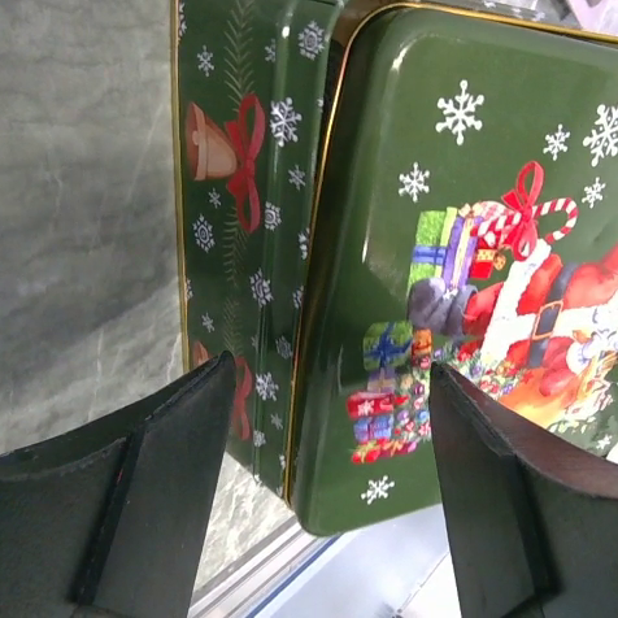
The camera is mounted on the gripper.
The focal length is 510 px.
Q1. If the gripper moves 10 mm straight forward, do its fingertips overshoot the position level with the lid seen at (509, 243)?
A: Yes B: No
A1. B

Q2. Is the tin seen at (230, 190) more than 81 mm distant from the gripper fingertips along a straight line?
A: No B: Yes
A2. A

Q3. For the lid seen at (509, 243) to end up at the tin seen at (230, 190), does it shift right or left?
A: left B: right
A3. A

